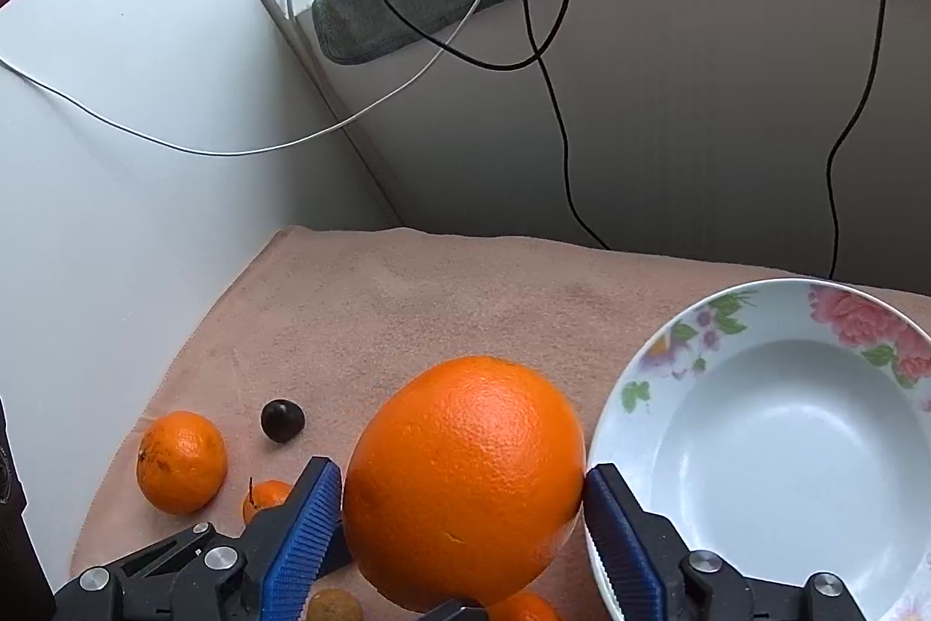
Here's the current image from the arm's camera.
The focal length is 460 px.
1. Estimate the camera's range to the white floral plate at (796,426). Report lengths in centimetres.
15.8 centimetres
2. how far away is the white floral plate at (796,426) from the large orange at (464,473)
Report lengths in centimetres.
15.7 centimetres
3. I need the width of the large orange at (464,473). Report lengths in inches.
2.4 inches
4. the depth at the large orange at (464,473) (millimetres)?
100 millimetres
